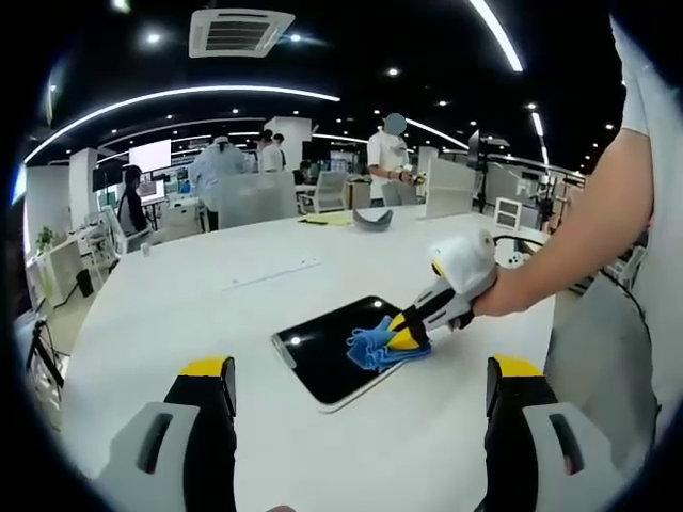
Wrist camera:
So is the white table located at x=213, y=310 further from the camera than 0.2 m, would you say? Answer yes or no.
Yes
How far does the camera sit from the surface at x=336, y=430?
0.197 m
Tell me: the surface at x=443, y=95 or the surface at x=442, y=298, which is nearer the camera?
The surface at x=442, y=298
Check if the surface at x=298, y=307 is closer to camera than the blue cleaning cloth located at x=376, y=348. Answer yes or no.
No
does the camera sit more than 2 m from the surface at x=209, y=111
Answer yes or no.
Yes
